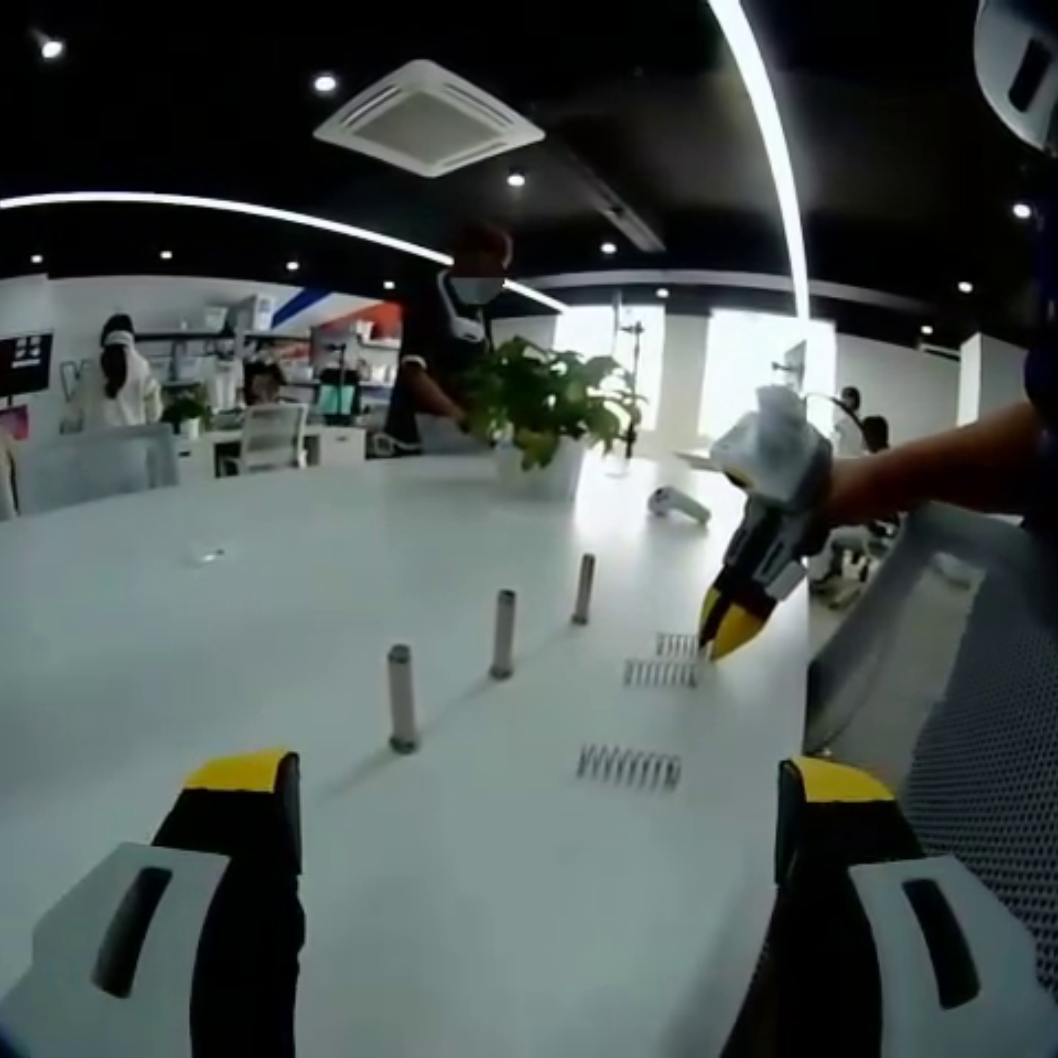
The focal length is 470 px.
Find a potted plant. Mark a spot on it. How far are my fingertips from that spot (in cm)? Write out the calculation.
Where the fingertips would meet: pixel (563, 765), depth ≈ 11.6 cm
Potted plant: pixel (543, 402), depth ≈ 84.8 cm
Ahead = object depth − fingertip depth = 84.8 − 11.6 = 73.2 cm
Right of the fingertips ≈ -1.7 cm
Down from the fingertips ≈ -33.0 cm
Straight-line distance = √(ahead² + right² + down²) = √(73.2² + (-1.7)² + (-33.0)²) = 80.3 cm
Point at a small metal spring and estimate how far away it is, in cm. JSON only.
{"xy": [620, 765], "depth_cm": 22.3}
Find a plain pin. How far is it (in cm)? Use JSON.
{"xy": [400, 660], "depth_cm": 19.8}
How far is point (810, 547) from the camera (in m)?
0.296
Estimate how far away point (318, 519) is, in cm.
64.8
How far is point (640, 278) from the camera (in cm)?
450.2
